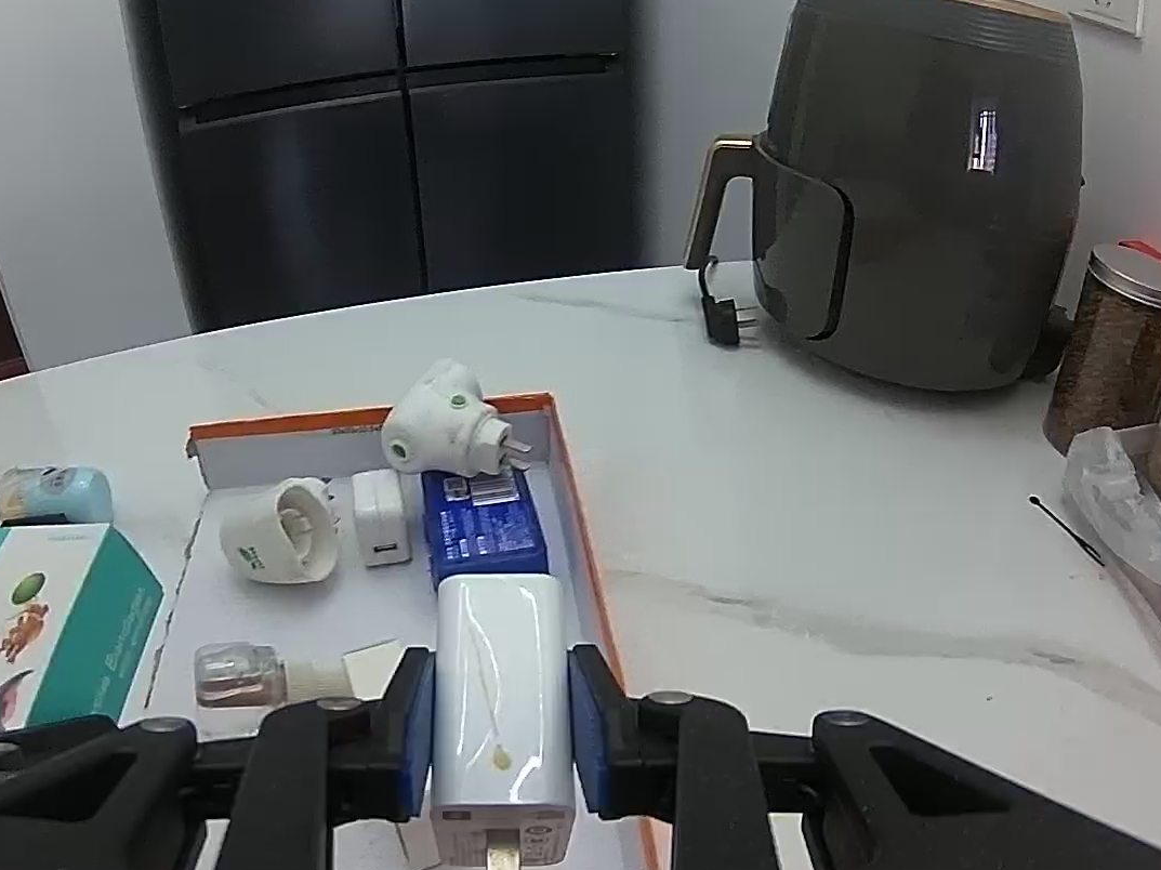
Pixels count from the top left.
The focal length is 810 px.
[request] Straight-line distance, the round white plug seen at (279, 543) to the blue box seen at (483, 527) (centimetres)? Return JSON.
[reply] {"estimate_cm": 10.4}
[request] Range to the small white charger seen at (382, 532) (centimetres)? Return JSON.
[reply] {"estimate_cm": 42.7}
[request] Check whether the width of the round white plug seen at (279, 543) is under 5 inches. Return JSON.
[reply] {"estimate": true}
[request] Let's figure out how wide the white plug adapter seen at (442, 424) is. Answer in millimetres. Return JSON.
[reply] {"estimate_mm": 62}
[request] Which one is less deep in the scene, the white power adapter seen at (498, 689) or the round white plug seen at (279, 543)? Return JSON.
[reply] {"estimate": "white power adapter"}
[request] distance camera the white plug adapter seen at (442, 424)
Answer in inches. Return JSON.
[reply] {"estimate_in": 16.7}
